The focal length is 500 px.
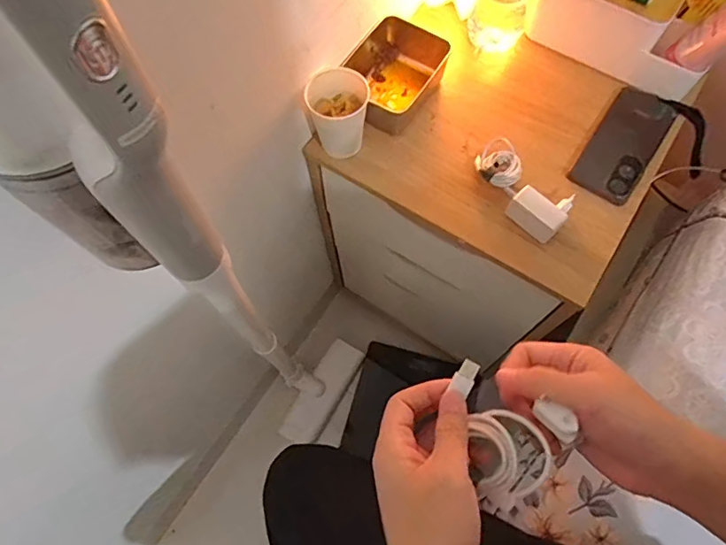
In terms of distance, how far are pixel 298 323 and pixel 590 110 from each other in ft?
2.040

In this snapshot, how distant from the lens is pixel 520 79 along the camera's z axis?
2.243 ft

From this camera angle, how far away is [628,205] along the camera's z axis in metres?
0.606

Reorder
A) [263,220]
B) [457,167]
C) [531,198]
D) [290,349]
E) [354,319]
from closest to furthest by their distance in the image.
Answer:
1. [531,198]
2. [457,167]
3. [263,220]
4. [290,349]
5. [354,319]

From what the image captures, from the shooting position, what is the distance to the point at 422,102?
2.167ft

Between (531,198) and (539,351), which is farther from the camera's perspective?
(531,198)

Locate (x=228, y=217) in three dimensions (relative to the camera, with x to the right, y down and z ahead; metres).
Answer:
(-0.214, -0.088, 0.798)

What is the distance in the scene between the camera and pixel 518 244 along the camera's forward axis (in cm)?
59.5

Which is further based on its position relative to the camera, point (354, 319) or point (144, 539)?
point (354, 319)

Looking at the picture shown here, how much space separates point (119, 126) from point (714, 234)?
684 millimetres

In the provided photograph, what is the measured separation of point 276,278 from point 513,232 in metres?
0.447

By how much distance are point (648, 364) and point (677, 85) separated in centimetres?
34.8

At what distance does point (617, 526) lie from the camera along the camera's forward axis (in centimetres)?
52.8

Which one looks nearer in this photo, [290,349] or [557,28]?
[557,28]

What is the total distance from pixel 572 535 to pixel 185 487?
2.431 ft

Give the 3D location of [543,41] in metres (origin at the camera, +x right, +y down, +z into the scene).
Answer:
(0.250, -0.321, 0.694)

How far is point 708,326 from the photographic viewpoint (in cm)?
56.6

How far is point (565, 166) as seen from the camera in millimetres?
632

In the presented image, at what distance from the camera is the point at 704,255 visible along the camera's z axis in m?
0.613

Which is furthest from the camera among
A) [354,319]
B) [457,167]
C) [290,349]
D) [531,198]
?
[354,319]

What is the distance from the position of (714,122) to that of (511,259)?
577 mm

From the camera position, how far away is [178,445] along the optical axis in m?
1.013

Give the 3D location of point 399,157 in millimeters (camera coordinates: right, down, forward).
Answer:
(47, -146, 639)
